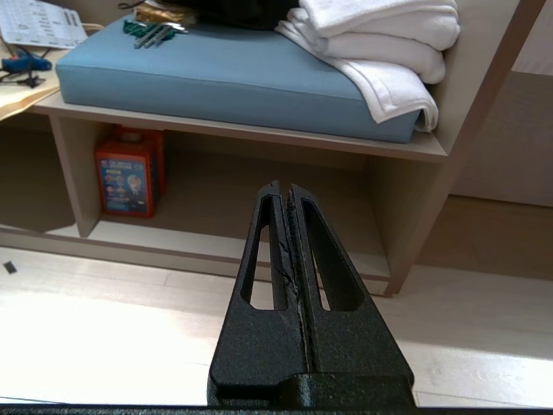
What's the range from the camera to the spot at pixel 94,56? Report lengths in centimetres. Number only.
69.7
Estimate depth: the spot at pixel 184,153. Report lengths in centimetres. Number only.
125.6
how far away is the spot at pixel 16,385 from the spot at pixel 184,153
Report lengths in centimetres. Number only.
80.1
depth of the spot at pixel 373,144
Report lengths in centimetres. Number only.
73.4
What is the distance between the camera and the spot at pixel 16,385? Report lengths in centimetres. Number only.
68.8
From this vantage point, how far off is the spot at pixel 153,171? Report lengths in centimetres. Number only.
97.4
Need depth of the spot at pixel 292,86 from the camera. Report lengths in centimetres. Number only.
70.2
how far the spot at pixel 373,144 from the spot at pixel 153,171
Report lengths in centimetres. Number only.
57.0
